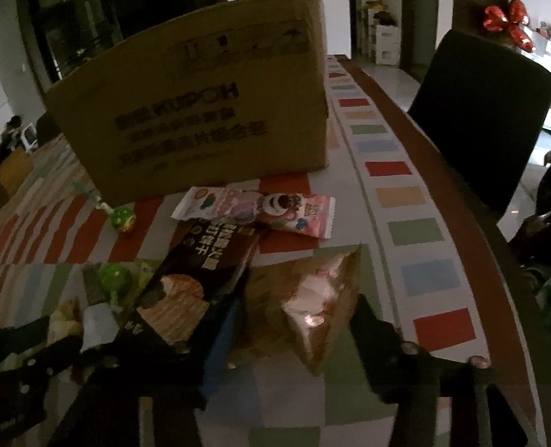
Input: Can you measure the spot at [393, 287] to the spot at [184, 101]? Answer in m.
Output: Best guess: 0.19m.
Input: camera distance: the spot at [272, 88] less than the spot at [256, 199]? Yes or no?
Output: Yes
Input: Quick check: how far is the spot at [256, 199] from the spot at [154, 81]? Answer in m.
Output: approx 0.12m
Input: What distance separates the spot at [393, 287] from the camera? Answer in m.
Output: Its depth is about 0.14m.
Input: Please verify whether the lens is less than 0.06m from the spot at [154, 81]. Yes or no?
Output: No
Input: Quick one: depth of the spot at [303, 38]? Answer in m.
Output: Estimated at 0.13m.
